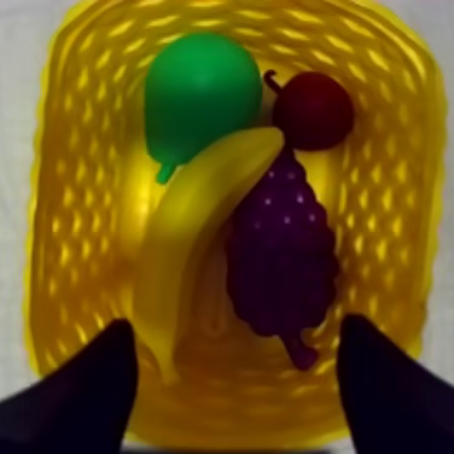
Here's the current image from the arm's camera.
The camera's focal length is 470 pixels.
width of the green fruit @ (204, 86) - 6.8 cm
the yellow basket @ (246, 403) z-depth - 23.9 cm
